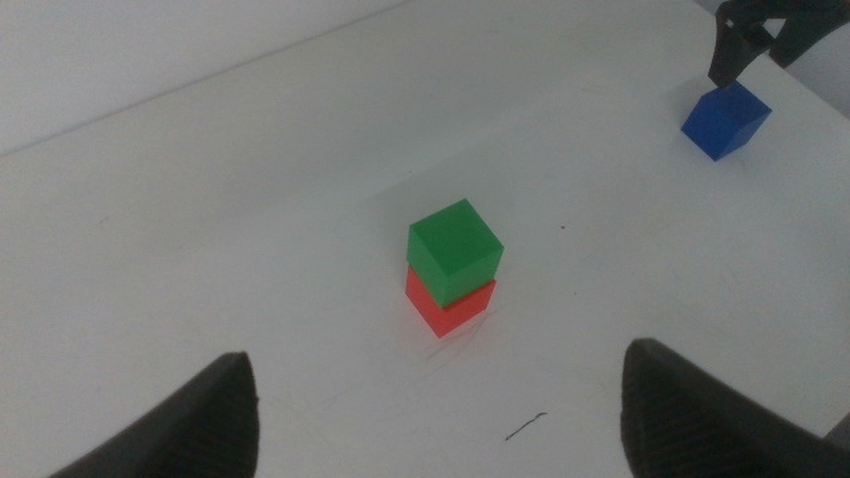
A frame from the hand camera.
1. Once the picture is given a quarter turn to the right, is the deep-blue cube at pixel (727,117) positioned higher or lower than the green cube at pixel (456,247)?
Lower
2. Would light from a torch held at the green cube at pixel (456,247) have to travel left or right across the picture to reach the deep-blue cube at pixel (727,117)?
Right
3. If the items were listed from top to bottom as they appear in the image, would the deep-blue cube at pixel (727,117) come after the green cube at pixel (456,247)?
No
